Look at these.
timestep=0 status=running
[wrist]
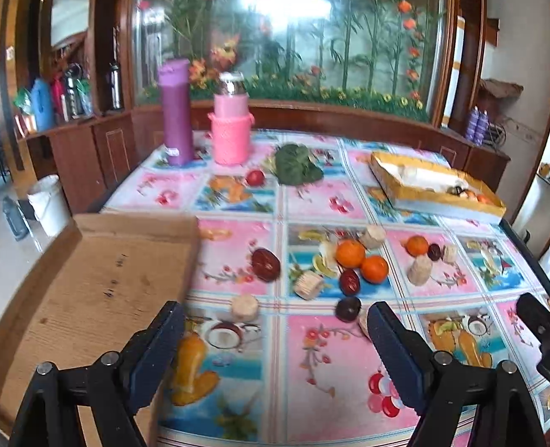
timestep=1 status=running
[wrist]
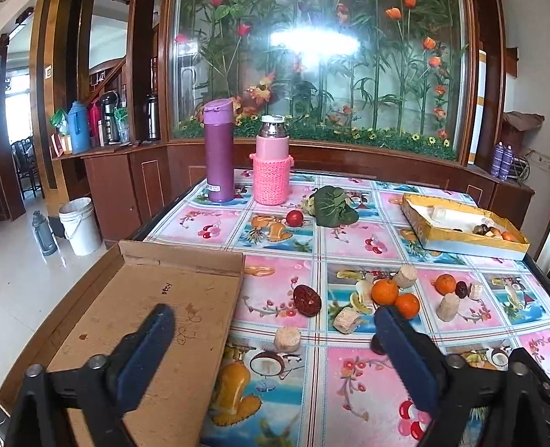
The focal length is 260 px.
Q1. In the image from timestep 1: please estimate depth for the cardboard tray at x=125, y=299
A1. 284 mm

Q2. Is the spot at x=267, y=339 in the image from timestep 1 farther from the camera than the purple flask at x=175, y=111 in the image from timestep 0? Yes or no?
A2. no

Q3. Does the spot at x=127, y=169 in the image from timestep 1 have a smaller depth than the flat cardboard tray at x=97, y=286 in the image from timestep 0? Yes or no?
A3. no

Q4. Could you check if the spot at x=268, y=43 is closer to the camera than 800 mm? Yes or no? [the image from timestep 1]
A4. no

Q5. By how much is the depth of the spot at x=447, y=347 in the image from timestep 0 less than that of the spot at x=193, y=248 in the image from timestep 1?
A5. 140 mm

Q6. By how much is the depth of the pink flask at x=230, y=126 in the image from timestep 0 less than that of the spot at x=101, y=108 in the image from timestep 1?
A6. 938 mm

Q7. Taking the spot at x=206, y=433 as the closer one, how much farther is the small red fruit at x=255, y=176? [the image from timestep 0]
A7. 298 mm

